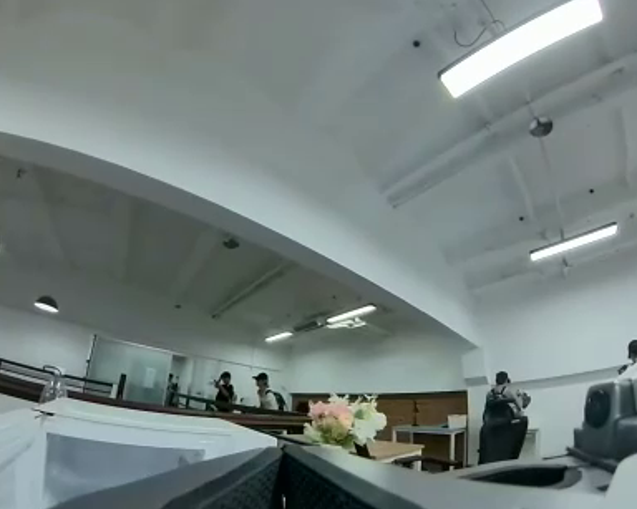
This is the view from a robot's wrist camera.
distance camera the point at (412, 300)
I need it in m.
2.65 m
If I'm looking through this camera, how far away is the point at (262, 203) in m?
1.74 m
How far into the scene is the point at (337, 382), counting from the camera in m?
5.09 m
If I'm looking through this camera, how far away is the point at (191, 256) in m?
3.78 m
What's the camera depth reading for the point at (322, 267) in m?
2.06 m
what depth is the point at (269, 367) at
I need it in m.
5.05 m
